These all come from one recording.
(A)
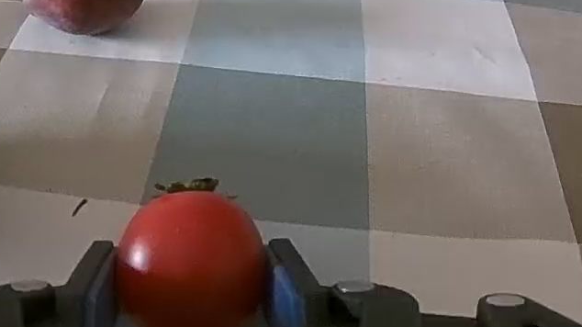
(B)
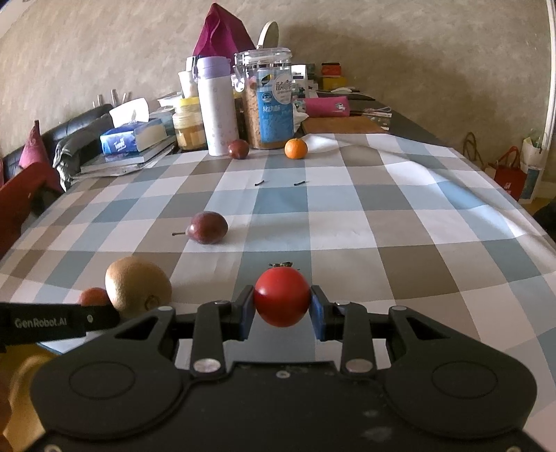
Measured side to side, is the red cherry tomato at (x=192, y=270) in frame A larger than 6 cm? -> No
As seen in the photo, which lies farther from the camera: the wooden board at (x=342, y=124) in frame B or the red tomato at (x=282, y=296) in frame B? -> Farther: the wooden board
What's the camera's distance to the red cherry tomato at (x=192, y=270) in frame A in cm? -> 12.5 cm or so.
